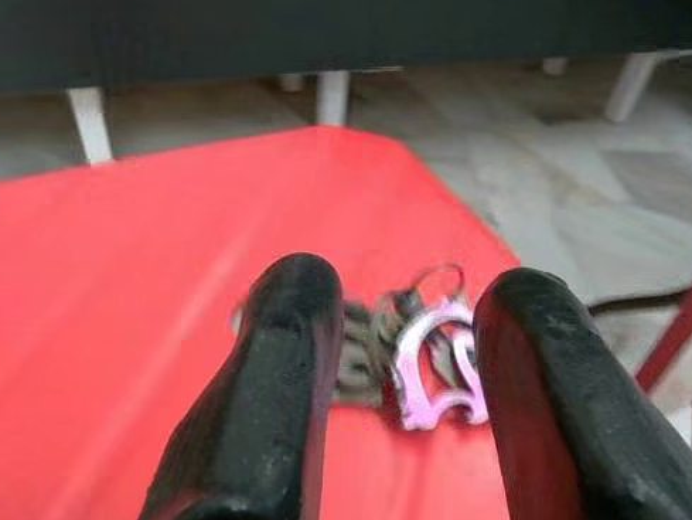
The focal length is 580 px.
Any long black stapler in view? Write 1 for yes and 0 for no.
0
